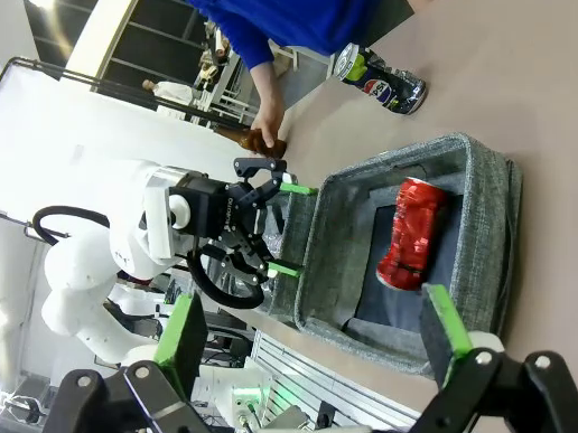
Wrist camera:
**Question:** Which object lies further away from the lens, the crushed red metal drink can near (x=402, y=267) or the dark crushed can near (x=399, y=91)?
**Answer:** the dark crushed can

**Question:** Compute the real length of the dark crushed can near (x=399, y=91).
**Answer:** 13.3 cm

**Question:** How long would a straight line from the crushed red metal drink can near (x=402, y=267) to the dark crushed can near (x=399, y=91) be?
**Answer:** 25.1 cm

